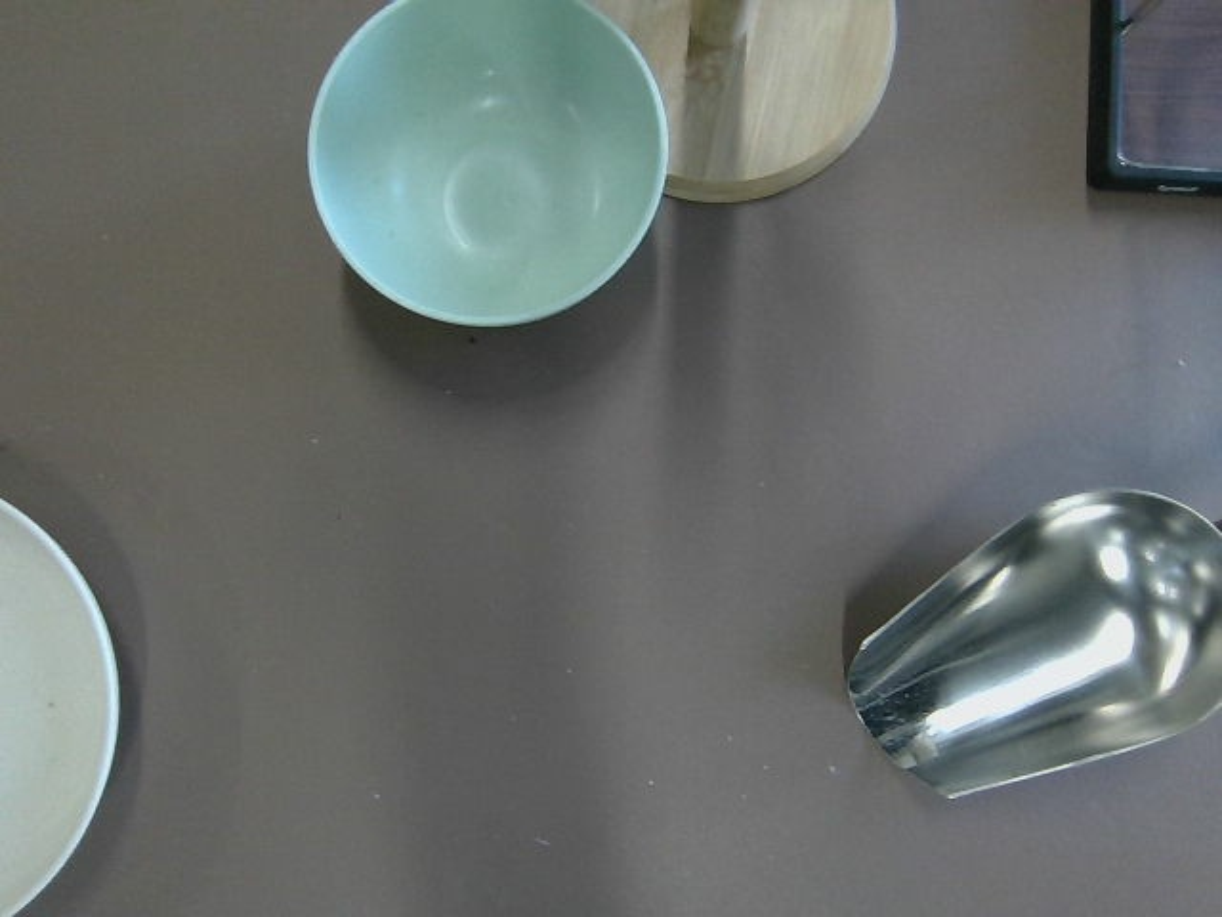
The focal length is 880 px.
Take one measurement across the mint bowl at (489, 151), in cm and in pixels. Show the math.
Real size: about 13.4 cm
Opposite edges: (308, 163), (669, 163)
Size in the image = 669 - 308 = 361 px
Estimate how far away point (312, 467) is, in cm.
38.0
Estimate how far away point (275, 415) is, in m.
0.382
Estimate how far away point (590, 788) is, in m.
0.368
